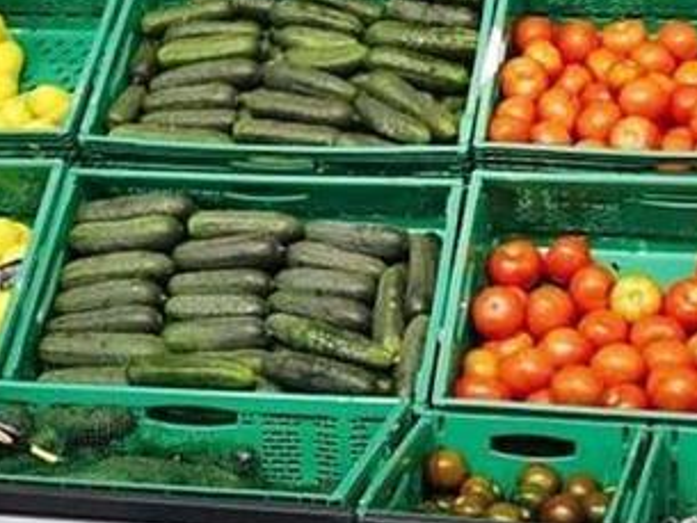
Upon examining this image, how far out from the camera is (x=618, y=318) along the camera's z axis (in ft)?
13.7

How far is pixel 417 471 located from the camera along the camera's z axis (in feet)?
12.4

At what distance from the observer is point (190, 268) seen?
4481mm

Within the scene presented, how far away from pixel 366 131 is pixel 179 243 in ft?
1.75

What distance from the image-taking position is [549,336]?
4.10m

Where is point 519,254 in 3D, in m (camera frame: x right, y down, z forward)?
(0.40, -0.02, 4.36)

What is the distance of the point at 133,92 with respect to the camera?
4813 millimetres

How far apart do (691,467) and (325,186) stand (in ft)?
4.06

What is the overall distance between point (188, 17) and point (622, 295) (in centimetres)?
143

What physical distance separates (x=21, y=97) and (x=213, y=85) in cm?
57

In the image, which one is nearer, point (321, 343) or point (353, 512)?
point (353, 512)

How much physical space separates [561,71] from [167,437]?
142 cm

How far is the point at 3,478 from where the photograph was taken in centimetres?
361

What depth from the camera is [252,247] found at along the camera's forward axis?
14.5ft

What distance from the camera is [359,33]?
4.86 m

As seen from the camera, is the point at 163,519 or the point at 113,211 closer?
the point at 163,519

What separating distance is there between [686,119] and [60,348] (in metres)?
1.57

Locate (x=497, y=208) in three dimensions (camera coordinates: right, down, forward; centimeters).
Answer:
(35, -12, 447)

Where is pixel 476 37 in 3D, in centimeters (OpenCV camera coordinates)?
(32, -56, 472)

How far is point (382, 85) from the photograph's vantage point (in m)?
4.64

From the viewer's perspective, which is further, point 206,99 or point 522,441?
point 206,99
